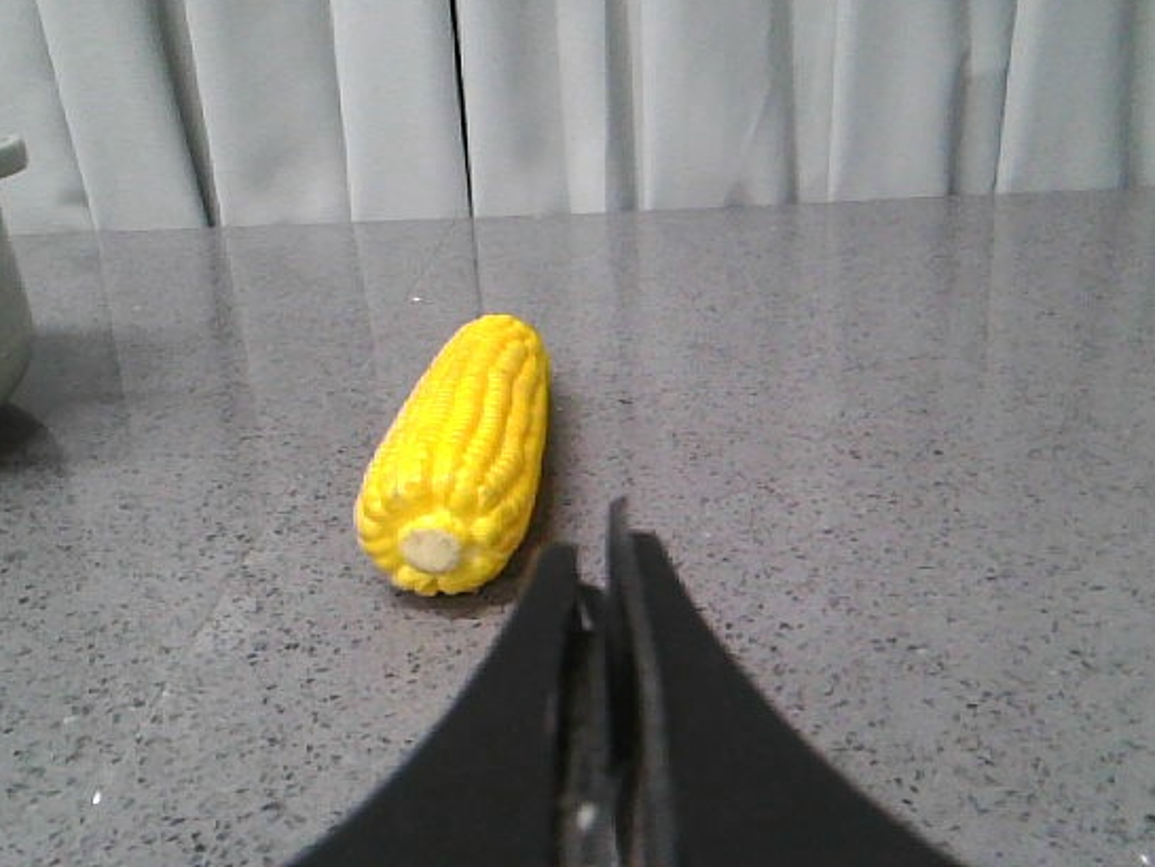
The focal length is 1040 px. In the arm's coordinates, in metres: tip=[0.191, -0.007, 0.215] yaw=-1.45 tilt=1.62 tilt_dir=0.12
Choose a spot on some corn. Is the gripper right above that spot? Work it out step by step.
Corn: pixel (453, 474)
Going straight down, the gripper lands: below the image
Error right in the image ≈ -0.046 m
Error up in the image ≈ 0.168 m
Image right, in the arm's axes = (cos(yaw), sin(yaw)) = (cos(-1.45), sin(-1.45)) = (0.121, -0.993)
Image up, in the arm's axes = (-sin(yaw), cos(yaw)) = (0.993, 0.121)
Move = error right · image right + error up · image up = -0.046 · (0.121, -0.993) + 0.168 · (0.993, 0.121) = (0.161, 0.066) m
New position = tip + move = (0.191, -0.007) + (0.161, 0.066) = (0.352, 0.059) m
Distance to move = √(0.161² + 0.066²) = 0.174 m
Lined up (within 0.02 m)? 0.174 ≥ 0.02, so no
